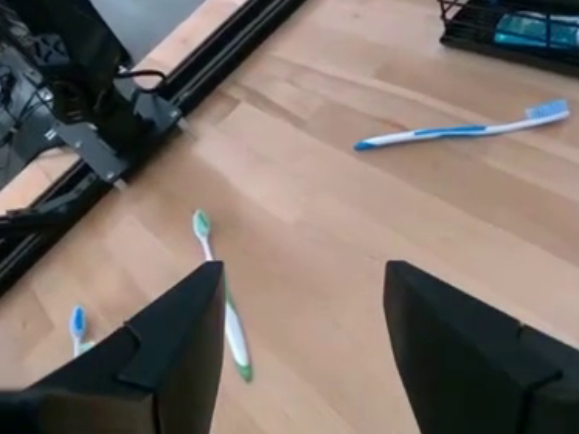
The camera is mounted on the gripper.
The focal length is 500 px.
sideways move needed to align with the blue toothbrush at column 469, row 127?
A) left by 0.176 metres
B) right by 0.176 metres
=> B) right by 0.176 metres
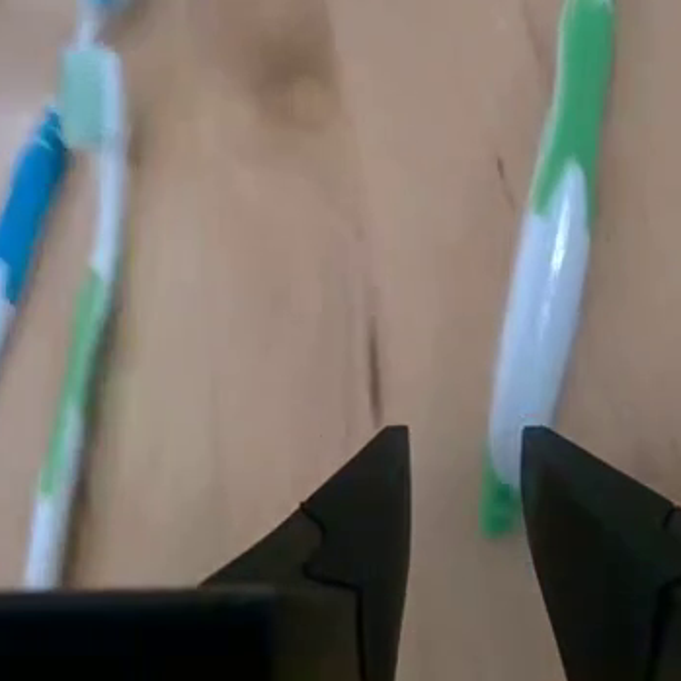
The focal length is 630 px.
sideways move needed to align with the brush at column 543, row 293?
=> right by 0.015 metres
